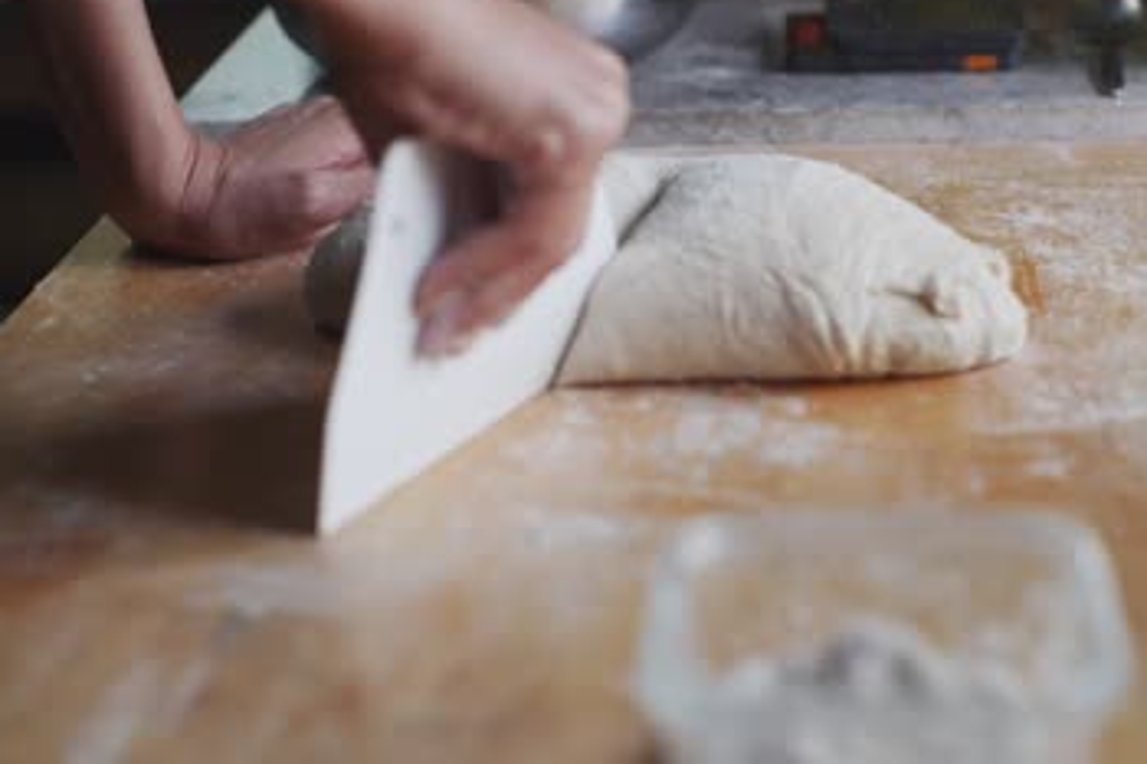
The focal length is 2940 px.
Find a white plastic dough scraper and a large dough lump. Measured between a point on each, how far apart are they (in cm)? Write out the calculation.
White plastic dough scraper: pixel (385, 332), depth ≈ 101.6 cm
Large dough lump: pixel (765, 280), depth ≈ 111.0 cm
Offset across the image ≈ 13.3 cm
Depth offset = 111.0 - 101.6 = 9.4 cm
Total distance = √(offset across the image² + depth offset²) = √(13.3² + 9.4²) = 16.3 cm
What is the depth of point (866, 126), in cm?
138.8
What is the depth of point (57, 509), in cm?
103.7
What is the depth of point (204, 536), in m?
1.017
